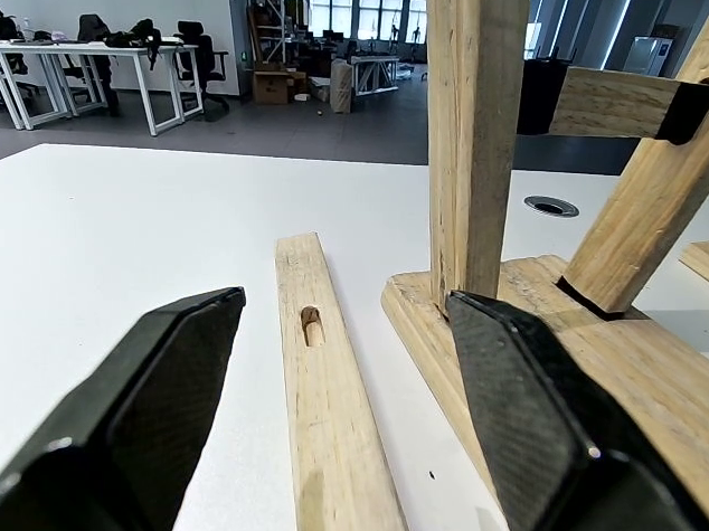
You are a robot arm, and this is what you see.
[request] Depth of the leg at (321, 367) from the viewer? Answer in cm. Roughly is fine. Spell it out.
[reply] Sixteen centimetres.
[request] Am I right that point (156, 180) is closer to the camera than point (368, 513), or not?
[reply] No.
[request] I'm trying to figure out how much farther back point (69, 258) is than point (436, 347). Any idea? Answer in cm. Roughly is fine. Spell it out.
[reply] Nine centimetres.
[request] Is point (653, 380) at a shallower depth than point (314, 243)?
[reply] Yes.
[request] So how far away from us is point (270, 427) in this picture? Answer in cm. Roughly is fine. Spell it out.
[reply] Sixteen centimetres.
